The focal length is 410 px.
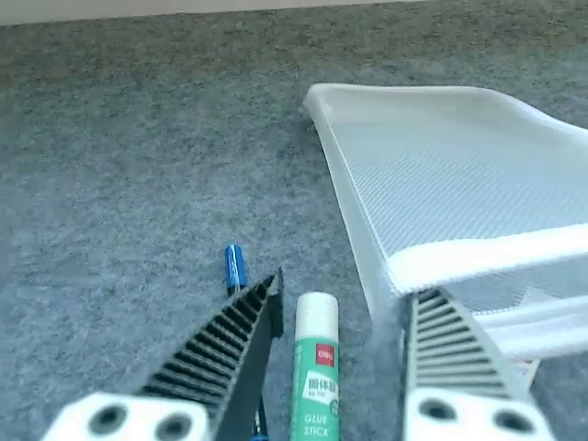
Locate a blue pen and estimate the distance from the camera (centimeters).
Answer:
[234, 266], 23.0 centimeters

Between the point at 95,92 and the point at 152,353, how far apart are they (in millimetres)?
244

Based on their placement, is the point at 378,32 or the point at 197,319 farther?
the point at 378,32

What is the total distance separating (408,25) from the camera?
1.301 ft

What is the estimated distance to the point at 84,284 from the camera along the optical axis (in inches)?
9.31

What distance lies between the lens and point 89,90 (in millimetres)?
352

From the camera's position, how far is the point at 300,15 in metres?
0.42

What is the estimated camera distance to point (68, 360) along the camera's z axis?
209 mm

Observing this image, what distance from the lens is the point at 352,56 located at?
0.37 metres

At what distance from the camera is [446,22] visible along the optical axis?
15.65 inches

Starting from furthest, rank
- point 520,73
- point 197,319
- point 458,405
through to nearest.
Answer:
point 520,73 → point 197,319 → point 458,405

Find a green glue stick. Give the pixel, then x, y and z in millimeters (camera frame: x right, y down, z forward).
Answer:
(314,372), at (9, 66, 177)

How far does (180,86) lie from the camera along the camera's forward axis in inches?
13.82

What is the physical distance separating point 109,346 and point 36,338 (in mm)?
42

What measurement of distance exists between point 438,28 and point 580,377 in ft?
1.05

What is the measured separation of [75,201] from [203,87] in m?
0.14

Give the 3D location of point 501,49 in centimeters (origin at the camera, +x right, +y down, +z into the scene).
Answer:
(18.2, -15.0, 36.6)

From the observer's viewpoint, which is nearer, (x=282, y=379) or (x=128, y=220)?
(x=282, y=379)

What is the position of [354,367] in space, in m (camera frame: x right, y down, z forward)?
(0.028, 0.071, 0.198)
